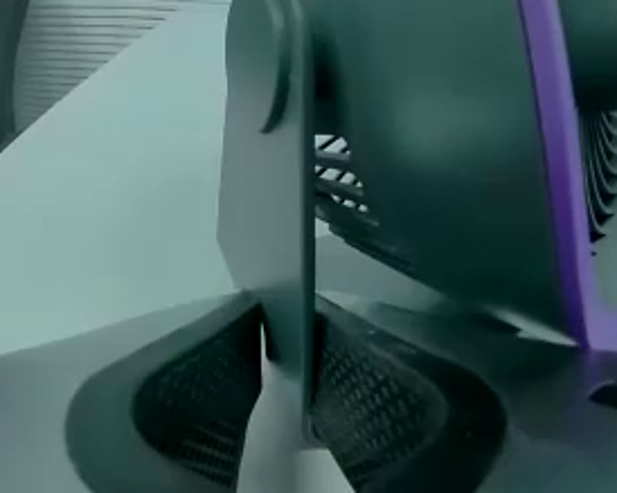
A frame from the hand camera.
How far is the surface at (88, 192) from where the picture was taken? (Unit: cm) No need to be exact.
~18 cm
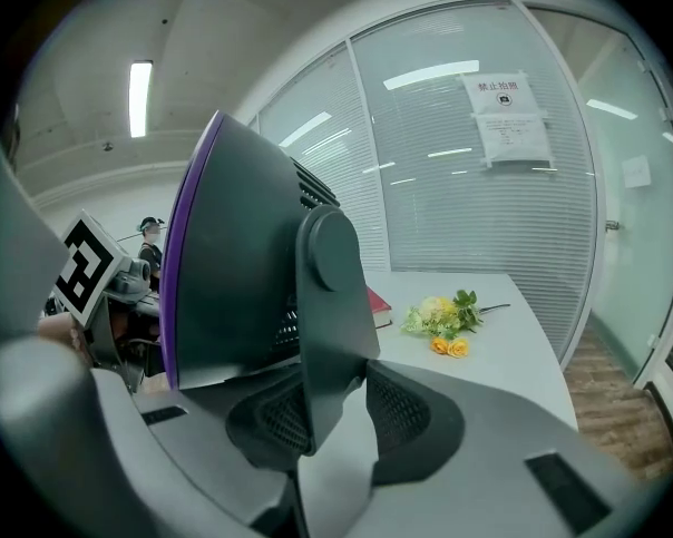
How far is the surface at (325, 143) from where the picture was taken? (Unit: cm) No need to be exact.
~100 cm
